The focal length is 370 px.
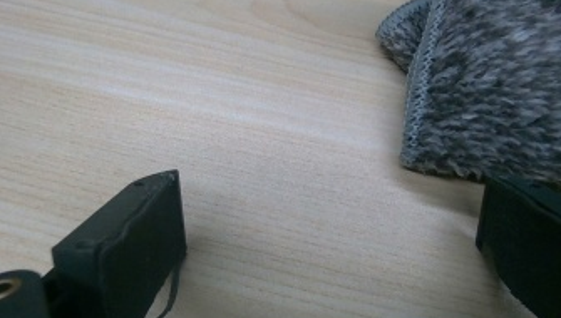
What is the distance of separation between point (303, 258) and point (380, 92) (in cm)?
6.4

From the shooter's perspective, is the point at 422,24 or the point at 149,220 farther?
the point at 422,24

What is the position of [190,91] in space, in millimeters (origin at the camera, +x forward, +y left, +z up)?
(130, 31, 24)

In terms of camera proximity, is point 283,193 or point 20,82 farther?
point 20,82

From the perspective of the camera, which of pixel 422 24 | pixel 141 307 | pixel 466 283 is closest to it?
pixel 141 307

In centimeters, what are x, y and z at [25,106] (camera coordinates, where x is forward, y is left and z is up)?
(12.9, 8.7, 1.8)

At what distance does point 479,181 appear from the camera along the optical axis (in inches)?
4.23

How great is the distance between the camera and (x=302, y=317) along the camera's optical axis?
92 millimetres

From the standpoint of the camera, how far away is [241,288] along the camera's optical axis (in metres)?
0.10

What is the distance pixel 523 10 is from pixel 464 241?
0.07 meters

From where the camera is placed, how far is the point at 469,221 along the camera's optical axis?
0.10m

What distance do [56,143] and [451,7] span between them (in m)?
0.13

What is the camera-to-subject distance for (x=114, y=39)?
0.14m

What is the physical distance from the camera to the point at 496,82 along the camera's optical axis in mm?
89

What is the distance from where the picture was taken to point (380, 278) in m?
0.10

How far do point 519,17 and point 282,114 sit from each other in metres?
0.07

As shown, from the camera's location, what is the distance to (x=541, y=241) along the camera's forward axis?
67mm

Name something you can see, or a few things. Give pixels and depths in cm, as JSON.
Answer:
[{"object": "grey fleece cloth", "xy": [530, 66], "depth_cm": 8.8}]
